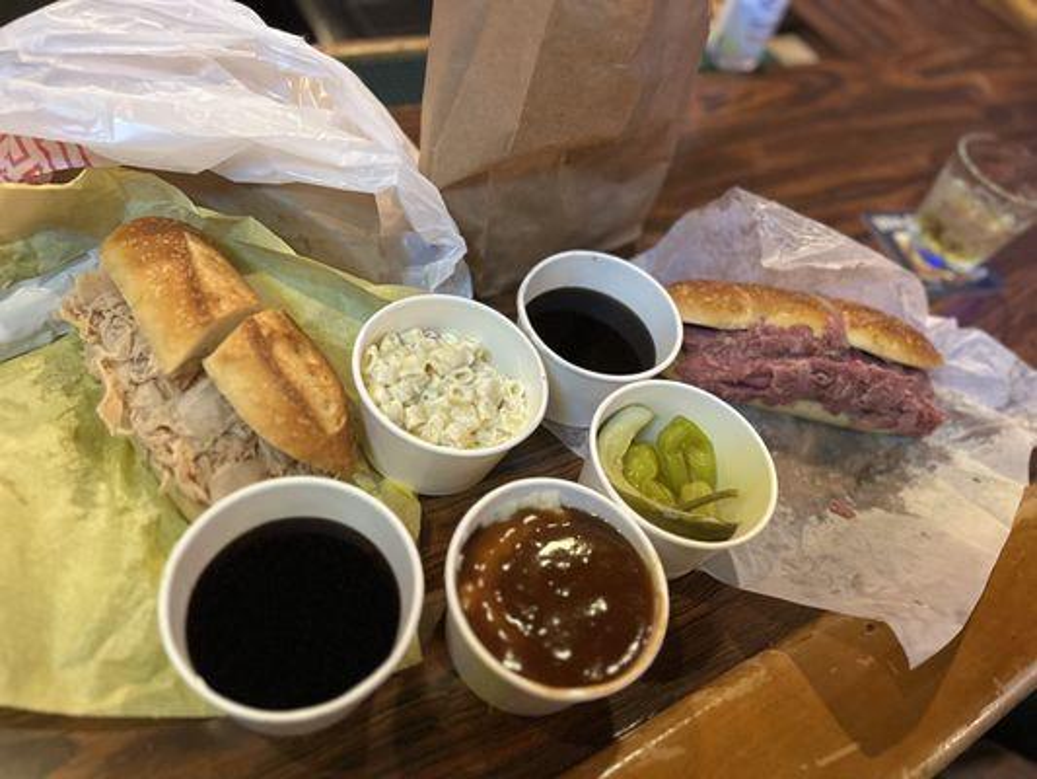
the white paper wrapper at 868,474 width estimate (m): 0.258
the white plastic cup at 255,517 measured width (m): 0.094
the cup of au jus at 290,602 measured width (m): 0.094
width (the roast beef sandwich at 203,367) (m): 0.085
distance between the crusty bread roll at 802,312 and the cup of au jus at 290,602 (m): 0.311
